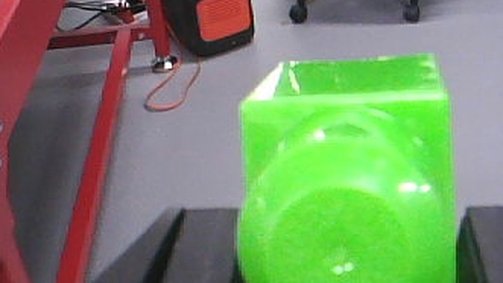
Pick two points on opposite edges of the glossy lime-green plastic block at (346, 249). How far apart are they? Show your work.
True size ≈ 2.7 cm
Edge pixels: (239, 251), (455, 247)
Size in the image = sqrt((455 - 239)^2 + (251 - 247)^2) = 216 px
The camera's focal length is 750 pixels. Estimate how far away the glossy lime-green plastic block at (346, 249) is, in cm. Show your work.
Distance = focal length * true size / size in the image = 750 * 2.7 / 216 = 9.4 cm
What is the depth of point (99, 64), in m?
2.33
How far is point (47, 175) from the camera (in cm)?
188.7
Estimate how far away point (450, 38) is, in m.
2.36
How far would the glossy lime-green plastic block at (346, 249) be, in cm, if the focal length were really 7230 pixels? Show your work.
Distance = focal length * true size / size in the image = 7230 * 2.7 / 216 = 90.4 cm
